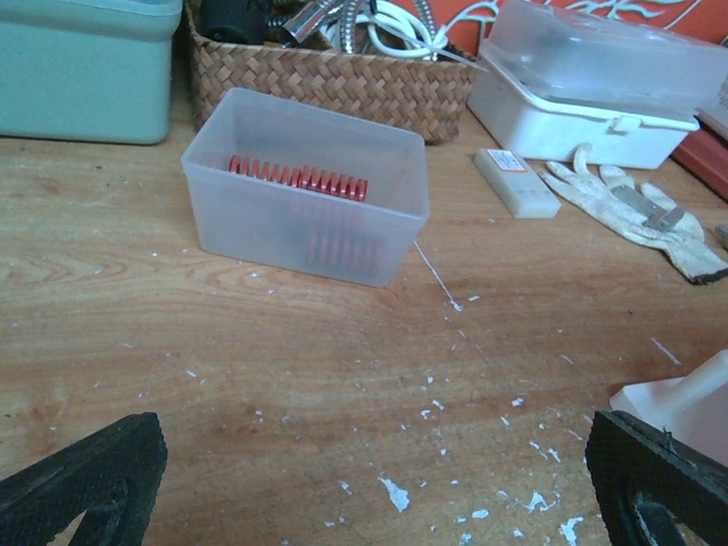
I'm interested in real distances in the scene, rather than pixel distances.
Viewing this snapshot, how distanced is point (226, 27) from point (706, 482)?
374mm

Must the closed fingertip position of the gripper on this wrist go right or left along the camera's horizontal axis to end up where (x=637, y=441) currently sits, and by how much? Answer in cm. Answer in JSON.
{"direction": "right", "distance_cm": 4.6}

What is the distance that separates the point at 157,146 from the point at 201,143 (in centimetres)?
13.0

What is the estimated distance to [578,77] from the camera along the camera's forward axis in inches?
17.87

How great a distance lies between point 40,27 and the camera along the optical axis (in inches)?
10.64

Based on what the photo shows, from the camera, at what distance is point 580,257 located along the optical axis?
1.324 ft

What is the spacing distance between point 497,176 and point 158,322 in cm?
33.8

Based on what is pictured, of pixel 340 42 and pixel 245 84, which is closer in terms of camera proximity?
pixel 245 84

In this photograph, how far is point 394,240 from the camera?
272 mm

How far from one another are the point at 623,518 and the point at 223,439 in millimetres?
181

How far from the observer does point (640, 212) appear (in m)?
0.485

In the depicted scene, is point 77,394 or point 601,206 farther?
point 601,206

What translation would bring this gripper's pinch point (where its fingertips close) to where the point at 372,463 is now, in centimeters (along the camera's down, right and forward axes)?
(6.0, 0.0, 12.9)

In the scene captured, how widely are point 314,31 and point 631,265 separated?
0.360 m

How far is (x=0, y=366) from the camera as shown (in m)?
0.212

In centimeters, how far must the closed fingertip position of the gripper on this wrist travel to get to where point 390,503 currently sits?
13.9

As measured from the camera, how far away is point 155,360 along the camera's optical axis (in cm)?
23.4

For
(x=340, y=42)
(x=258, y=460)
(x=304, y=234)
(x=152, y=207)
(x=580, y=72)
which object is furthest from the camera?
(x=580, y=72)

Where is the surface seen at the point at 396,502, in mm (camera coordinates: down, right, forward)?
(108, 12, 213)

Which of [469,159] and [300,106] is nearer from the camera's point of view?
[300,106]

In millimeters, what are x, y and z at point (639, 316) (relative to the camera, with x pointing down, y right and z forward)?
(32, 222, 364)

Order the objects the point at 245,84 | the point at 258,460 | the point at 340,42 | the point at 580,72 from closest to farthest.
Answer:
the point at 258,460 → the point at 245,84 → the point at 340,42 → the point at 580,72

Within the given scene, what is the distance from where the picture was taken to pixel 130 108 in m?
0.326

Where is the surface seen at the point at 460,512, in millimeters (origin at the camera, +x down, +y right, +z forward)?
(115, 44, 217)

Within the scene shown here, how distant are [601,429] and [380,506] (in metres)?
0.150

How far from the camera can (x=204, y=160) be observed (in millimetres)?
273

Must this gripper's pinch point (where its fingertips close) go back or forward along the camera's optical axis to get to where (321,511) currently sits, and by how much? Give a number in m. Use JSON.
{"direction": "forward", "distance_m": 0.107}
